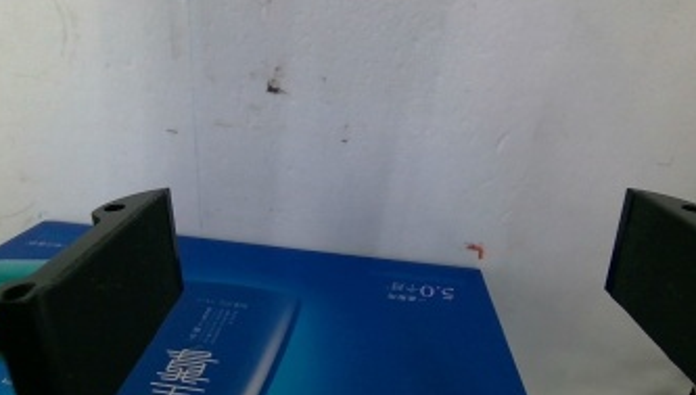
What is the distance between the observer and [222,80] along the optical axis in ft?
0.73

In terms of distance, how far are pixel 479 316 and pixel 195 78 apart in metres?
0.18

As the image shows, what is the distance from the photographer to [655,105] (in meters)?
0.21

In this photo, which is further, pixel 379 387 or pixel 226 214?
pixel 226 214

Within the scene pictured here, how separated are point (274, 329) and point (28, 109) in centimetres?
17.4

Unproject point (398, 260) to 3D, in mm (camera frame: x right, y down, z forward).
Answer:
(27, 34, 248)

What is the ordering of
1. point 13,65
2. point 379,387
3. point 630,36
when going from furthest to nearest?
1. point 13,65
2. point 630,36
3. point 379,387

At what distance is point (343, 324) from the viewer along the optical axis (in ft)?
0.64

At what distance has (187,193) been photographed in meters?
0.24

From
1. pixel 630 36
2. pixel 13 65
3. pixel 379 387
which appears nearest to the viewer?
pixel 379 387

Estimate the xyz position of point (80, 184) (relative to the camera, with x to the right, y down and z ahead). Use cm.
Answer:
(-14.5, -0.7, 24.7)

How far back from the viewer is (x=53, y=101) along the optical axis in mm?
231

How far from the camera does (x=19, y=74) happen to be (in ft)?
0.74

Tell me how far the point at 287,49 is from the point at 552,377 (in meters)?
0.24

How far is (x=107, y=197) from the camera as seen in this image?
249mm

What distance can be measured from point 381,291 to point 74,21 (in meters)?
0.20

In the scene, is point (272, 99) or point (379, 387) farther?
point (272, 99)

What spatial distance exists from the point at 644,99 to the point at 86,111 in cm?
27.5

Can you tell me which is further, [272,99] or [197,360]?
[272,99]

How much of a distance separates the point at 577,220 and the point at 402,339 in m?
0.12

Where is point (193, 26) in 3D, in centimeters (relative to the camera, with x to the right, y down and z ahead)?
(-7.3, -8.1, 21.3)

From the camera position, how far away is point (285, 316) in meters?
0.20

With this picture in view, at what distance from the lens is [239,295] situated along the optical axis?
205 mm
